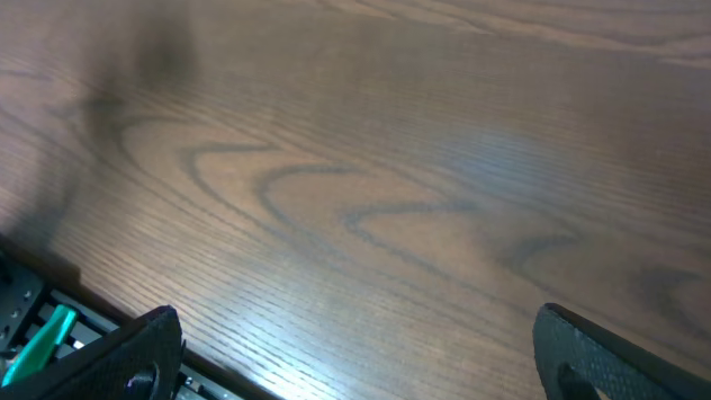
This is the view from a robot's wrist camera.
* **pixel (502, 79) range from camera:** 34.2cm
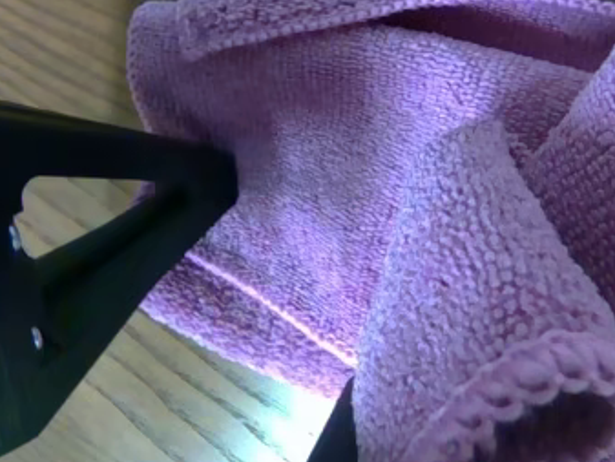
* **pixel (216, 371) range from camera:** 18.6cm
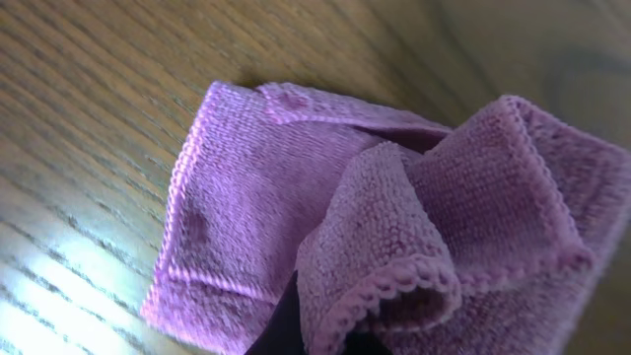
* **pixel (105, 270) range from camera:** 12.0cm
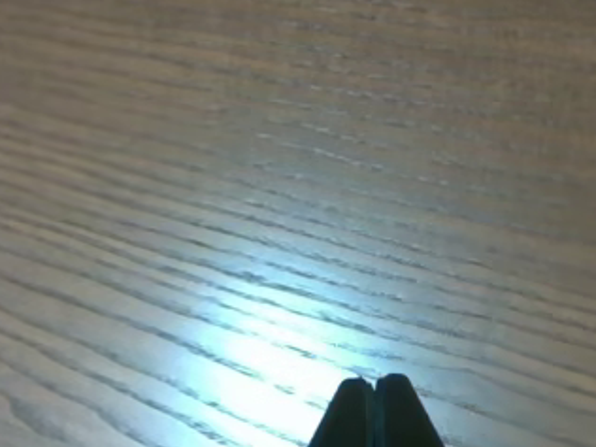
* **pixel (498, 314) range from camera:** 18.7cm
